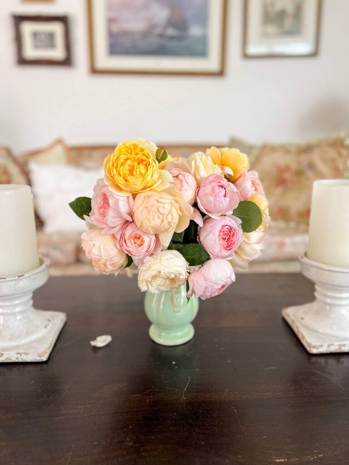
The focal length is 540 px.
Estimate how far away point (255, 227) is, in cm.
86.6
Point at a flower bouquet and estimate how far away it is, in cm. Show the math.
Location: (174, 226)
Edge pixels: (162, 343), (181, 158)
Apparent size = √((181 - 162)² + (343 - 158)²) = 186 px
Physical size ≈ 28.6 cm
Depth = focal length × physical size / apparent size = 540 × 28.6 / 186 = 83.0 cm
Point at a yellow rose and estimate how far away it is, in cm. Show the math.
Location: (135, 169)
Edge pixels: (103, 165), (169, 173)
Apparent size = √((169 - 103)² + (173 - 165)²) = 66 px
Physical size ≈ 9.8 cm
Depth = focal length × physical size / apparent size = 540 × 9.8 / 66 = 80.2 cm
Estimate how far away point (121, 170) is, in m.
0.800
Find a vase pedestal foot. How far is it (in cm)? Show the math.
Location: (171, 334)
Edge pixels: (149, 334), (193, 333)
Apparent size = √((193 - 149)² + (334 - 333)²) = 44 px
Physical size ≈ 8.0 cm
Depth = focal length × physical size / apparent size = 540 × 8.0 / 44 = 98.2 cm
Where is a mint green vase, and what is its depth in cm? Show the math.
Location: (171, 315)
Edge pixels: (170, 290), (172, 345)
Apparent size = √((172 - 170)² + (345 - 290)²) = 55 px
Physical size ≈ 9.6 cm
Depth = focal length × physical size / apparent size = 540 × 9.6 / 55 = 94.3 cm
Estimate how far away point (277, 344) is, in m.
0.965
